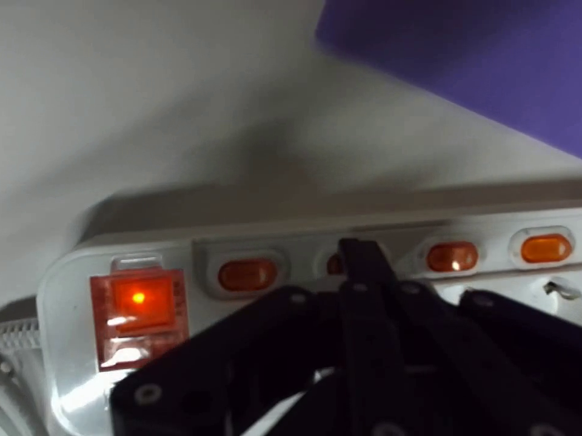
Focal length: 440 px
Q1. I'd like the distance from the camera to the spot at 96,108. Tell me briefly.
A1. 7.3in from the camera.

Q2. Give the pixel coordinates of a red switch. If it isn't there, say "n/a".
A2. 140,309

